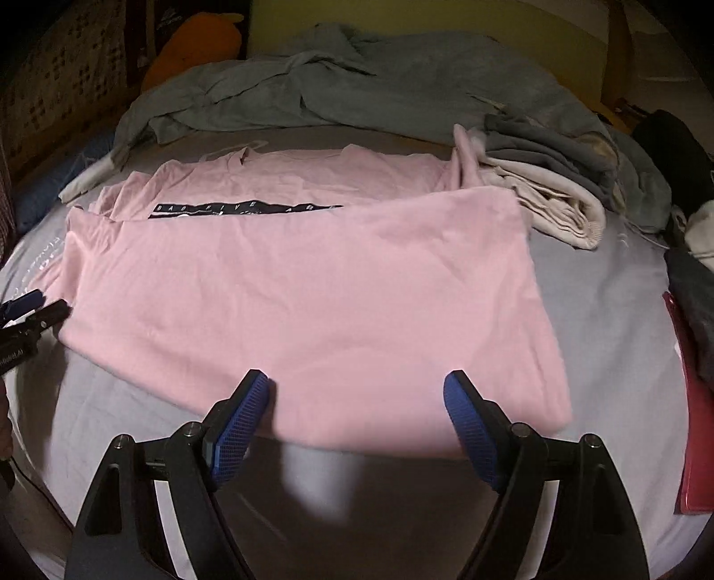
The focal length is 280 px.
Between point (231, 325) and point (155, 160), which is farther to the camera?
point (155, 160)

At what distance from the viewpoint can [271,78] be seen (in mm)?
471

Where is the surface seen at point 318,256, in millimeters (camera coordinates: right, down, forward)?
(-24, -28, 167)

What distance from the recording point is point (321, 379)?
0.12 meters

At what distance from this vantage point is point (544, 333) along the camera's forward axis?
0.12 m

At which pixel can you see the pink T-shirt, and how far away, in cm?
(313, 286), 15.6 cm

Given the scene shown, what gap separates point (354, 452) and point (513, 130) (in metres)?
0.30

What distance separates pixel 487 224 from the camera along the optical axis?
5.64 inches

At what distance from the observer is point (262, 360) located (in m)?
0.13

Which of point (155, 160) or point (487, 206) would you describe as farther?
point (155, 160)

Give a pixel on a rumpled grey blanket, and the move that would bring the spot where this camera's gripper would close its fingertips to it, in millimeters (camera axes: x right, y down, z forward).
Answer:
(357, 80), offset (0, -462, 276)

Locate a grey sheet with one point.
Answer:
(616, 312)

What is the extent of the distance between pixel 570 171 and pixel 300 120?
48.0cm

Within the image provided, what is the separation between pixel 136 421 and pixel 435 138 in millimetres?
495

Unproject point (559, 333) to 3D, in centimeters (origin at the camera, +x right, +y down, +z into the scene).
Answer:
(12.5, 2.0, 13.5)

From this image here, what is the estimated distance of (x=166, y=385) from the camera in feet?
0.37

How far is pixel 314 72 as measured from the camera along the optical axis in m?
0.44

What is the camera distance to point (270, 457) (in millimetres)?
100

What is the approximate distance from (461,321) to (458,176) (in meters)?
0.16

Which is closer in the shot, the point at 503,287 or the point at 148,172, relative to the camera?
the point at 503,287
